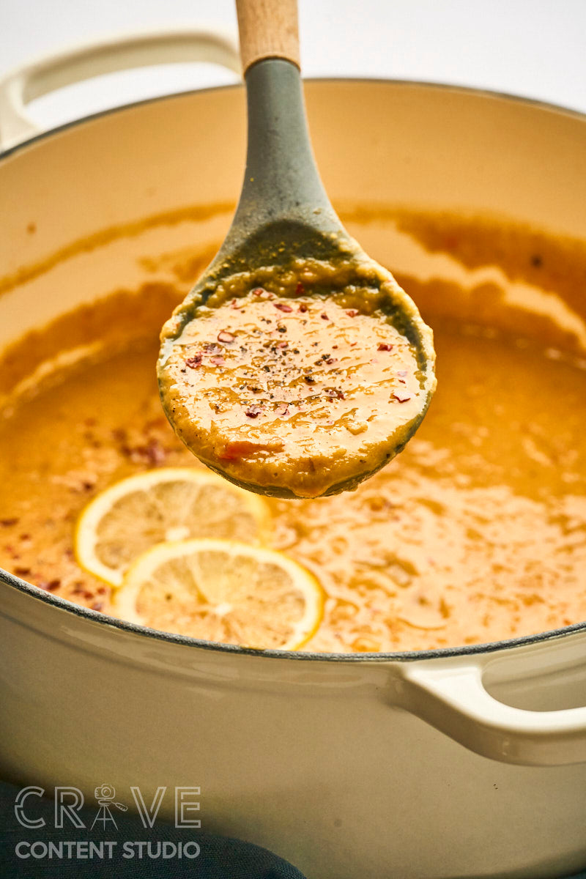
> Give me a length estimate for the lemon slice rind located at column 228, row 551. (in cm) Leave out the unit.
5.8
> longest dimension the lemon slice located at column 221, row 594
(in cm) Leave out the unit.
5.8
> distance from camera to the lemon slice located at column 221, row 594, in cm? Leave out the unit.
42.3
